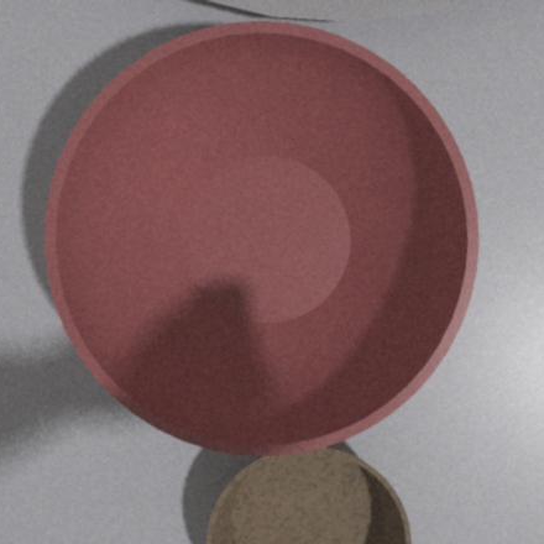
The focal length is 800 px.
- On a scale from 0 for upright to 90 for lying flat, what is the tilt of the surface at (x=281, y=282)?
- 90 degrees.
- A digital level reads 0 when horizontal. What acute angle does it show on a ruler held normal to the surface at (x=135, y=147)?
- 34 degrees.
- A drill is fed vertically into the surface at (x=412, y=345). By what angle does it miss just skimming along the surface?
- 22 degrees.
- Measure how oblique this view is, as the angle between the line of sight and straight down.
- 4 degrees.
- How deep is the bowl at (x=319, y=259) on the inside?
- 1.5 inches.
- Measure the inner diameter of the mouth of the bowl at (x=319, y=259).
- 3.8 inches.
